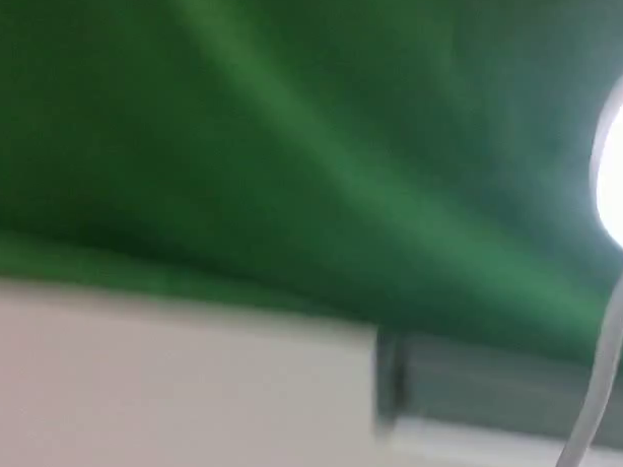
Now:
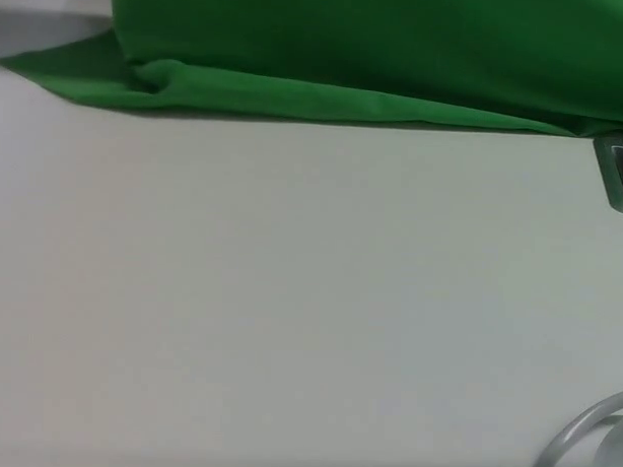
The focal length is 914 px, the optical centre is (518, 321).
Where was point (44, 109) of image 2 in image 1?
out of view
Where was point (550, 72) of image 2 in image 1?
[342, 271]
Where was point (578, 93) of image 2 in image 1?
[367, 293]
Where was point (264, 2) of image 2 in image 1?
[61, 167]
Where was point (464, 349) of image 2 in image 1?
out of view
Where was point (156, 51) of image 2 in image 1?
out of view
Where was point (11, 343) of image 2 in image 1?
out of view
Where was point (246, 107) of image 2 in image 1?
[26, 270]
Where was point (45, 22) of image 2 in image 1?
out of view
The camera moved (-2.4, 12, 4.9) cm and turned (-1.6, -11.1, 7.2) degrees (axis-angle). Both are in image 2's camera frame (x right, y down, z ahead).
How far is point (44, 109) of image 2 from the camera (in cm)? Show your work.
Same point in image 1: out of view, so can't triangulate
Depth ≈ 57.3 cm
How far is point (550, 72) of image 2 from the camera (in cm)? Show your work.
Same point in image 1: (342, 271)
Lens distortion: small
With the camera's turn undone = (342, 271) rotated by (1.6, 11.1, -7.2) degrees = (514, 258)
Parallax in y = 258 - 72 = 186 px
Pixels from centre = 258 - 321 = -63 px
Depth = (focal length × move down - pixels from centre × move ahead) / parallax = (914 × 12 - (-63) × 4.9) / 186 = (10968 - (-308.7)) / 186 = 11276.7 / 186 = 60.6 cm
